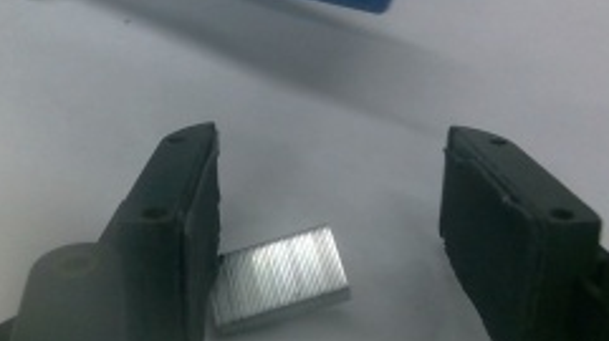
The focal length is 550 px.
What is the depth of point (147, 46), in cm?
13.6
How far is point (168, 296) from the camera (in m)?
0.066
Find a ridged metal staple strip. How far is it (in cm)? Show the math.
Location: (279, 279)
Edges: (264, 242), (285, 317)
Span in the image = √((285 - 264)² + (317 - 242)²) = 78 px
Physical span ≈ 1.4 cm
Depth = focal length · physical span / span in the image = 550 · 1.4 / 78 = 9.9 cm
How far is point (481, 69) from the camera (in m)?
0.140
